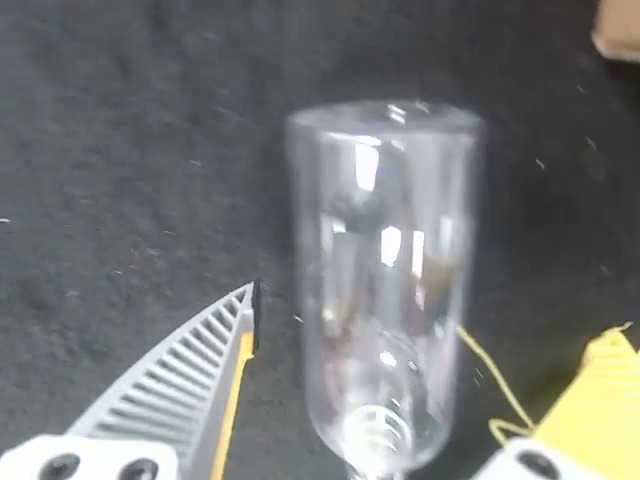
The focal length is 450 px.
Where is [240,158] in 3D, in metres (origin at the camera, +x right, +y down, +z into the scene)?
(-0.019, -0.021, 0.125)

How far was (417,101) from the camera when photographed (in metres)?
0.118

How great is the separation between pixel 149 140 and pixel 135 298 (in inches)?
1.96

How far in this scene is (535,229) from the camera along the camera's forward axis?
0.133 m

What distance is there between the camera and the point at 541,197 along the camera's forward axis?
12.9cm

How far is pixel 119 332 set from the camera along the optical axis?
5.75 inches

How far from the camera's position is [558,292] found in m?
0.141

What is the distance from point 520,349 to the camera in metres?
0.149

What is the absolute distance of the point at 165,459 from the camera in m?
0.072

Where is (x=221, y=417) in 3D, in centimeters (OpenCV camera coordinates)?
(-1.8, 3.8, 9.3)

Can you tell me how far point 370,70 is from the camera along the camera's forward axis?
4.56 inches

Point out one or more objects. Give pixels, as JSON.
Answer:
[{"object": "uncapped bottle", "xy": [385, 270]}]

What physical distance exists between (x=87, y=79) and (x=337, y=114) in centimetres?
6.5

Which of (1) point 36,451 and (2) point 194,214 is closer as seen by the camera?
(1) point 36,451

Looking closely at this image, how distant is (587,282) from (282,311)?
94 mm

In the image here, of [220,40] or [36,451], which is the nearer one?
[36,451]

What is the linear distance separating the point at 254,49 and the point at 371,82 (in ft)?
0.101

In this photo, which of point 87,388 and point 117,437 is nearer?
point 117,437
